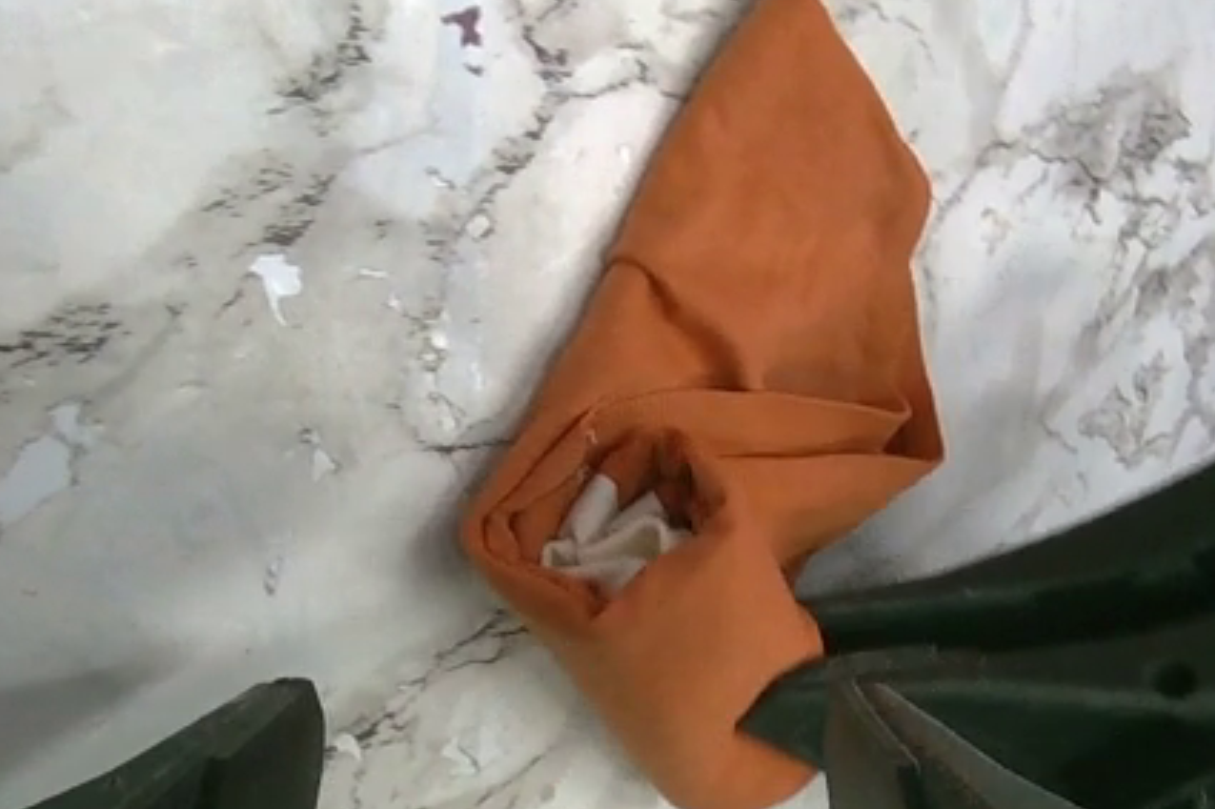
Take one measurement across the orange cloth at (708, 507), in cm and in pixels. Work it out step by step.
Physical size ≈ 13.0 cm
Edges: (601, 714), (901, 141)
Apparent size = √((901 - 601)² + (714 - 141)²) = 647 px
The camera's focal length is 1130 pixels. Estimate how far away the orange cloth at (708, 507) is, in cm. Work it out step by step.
Depth = focal length · physical size / apparent size = 1130 · 13.0 / 647 = 22.7 cm
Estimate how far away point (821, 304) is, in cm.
22.7
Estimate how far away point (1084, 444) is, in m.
0.377
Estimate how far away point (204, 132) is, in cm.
14.0
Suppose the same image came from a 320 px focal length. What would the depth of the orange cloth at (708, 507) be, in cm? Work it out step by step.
Depth = focal length · physical size / apparent size = 320 · 13.0 / 647 = 6.4 cm
